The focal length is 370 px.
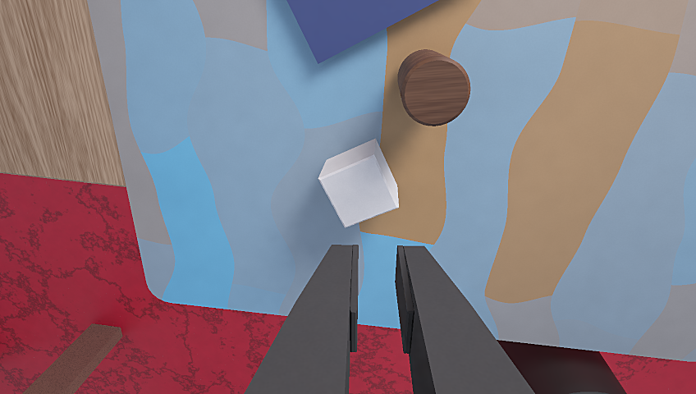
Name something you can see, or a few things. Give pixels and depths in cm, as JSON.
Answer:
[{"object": "cube", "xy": [359, 184], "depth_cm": 21.0}, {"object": "cylinder", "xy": [432, 87], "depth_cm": 16.1}]

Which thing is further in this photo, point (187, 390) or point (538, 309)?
point (187, 390)

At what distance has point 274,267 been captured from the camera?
283 mm

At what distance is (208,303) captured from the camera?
305 mm

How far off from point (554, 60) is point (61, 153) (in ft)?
1.068

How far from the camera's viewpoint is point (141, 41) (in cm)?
22.3

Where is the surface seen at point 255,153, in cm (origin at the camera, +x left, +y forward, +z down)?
(6.1, 24.6, -2.9)

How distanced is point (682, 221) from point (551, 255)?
0.263 ft

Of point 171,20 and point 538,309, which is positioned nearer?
point 171,20

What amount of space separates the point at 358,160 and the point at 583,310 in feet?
0.686

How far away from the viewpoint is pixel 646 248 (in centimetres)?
24.8

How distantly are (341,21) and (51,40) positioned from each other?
181mm

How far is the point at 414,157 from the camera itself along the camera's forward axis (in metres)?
0.237

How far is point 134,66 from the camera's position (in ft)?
0.752

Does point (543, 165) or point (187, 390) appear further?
point (187, 390)

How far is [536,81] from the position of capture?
212mm

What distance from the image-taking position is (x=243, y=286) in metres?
0.294

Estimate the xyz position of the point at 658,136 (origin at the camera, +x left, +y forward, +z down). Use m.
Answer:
(-0.183, 0.218, -0.036)
